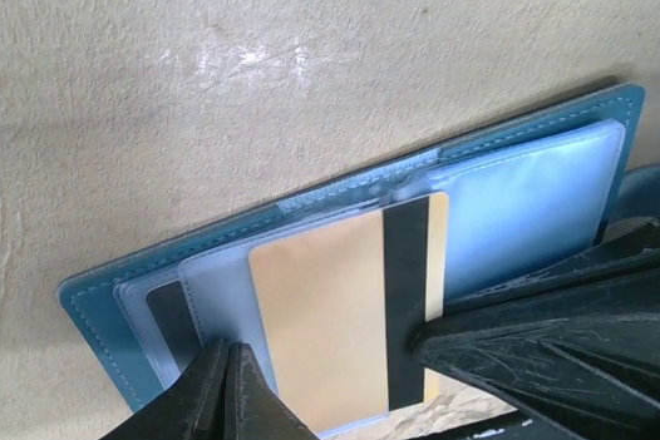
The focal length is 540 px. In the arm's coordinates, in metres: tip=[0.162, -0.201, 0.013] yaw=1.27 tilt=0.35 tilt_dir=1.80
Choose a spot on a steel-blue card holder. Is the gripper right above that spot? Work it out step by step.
Steel-blue card holder: at (87, 298)
Spot straight below the gripper: (218, 326)
Gap right in the picture ≈ -0.034 m
Gap up in the picture ≈ 0.022 m
Picture right, in the arm's axes = (cos(yaw), sin(yaw)) = (cos(1.27), sin(1.27)) = (0.296, 0.955)
Picture up, in the arm's axes = (-sin(yaw), cos(yaw)) = (-0.955, 0.296)
Move = gap right × picture right + gap up × picture up = -0.034 × (0.296, 0.955) + 0.022 × (-0.955, 0.296) = (-0.031, -0.026) m
New position = tip + move = (0.162, -0.201) + (-0.031, -0.026) = (0.131, -0.227) m
Length of the move = √((-0.031)² + (-0.026)²) = 0.040 m
Lined up (within 0.02 m)? 0.040 ≥ 0.02, so no
